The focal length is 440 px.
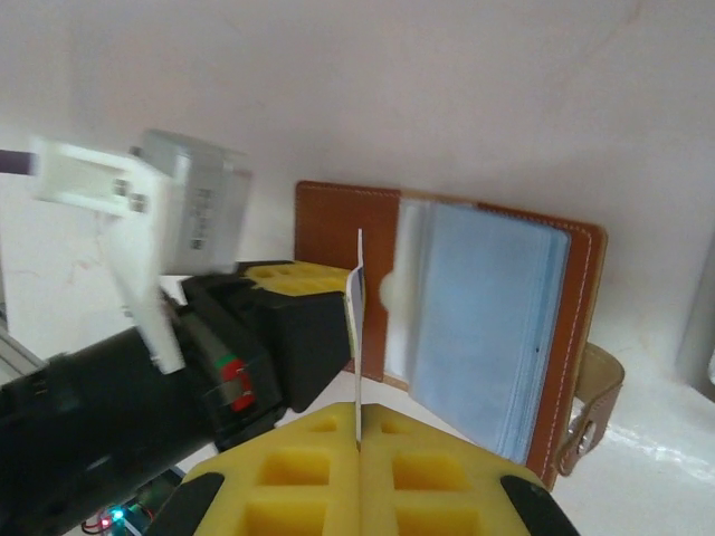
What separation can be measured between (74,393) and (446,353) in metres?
0.140

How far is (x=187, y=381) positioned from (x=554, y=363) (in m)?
0.134

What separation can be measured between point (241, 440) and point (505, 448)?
10.3cm

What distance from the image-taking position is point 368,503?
0.058 m

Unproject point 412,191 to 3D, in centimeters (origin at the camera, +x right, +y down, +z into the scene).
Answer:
(2.8, -3.7, 21.1)

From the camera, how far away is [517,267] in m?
0.164

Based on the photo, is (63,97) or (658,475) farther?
(63,97)

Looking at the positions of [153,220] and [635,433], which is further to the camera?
[635,433]

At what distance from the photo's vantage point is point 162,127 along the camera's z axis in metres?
0.301

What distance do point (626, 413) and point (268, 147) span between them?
8.67 inches

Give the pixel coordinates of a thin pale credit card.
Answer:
[358,324]

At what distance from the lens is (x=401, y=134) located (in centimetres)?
20.9

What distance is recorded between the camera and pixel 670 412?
170mm

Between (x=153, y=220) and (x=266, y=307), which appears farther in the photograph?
(x=266, y=307)

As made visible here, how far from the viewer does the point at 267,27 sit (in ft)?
0.783

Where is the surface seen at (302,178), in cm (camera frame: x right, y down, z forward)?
(-3.0, -5.0, 24.5)

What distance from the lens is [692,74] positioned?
0.149m

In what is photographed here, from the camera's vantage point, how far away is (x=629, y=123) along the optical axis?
0.161 metres
